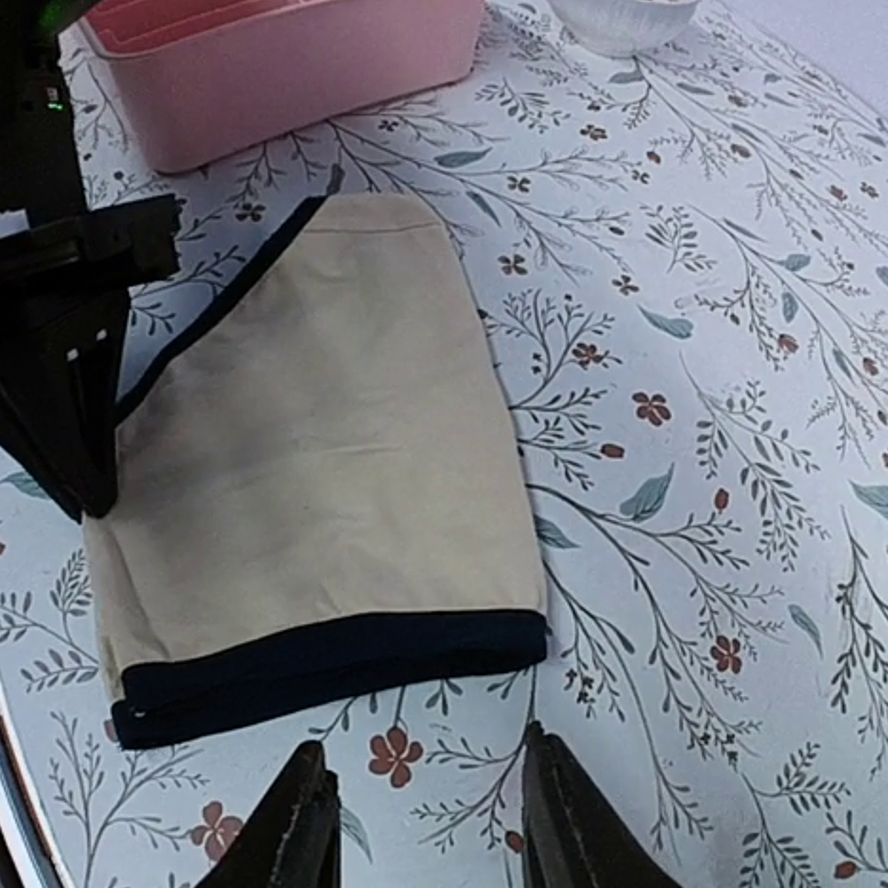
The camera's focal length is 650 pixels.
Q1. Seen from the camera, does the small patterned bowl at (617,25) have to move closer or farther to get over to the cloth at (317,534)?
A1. closer

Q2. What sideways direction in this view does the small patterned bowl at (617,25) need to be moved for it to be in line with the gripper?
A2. left

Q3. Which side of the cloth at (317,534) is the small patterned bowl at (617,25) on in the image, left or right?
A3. right

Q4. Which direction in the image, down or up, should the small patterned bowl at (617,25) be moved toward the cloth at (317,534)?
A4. down

